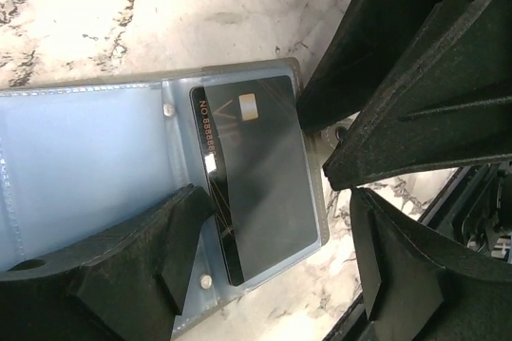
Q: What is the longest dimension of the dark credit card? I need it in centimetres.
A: Approximately 8.4 cm.
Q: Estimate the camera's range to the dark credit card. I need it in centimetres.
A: Approximately 16.3 cm.
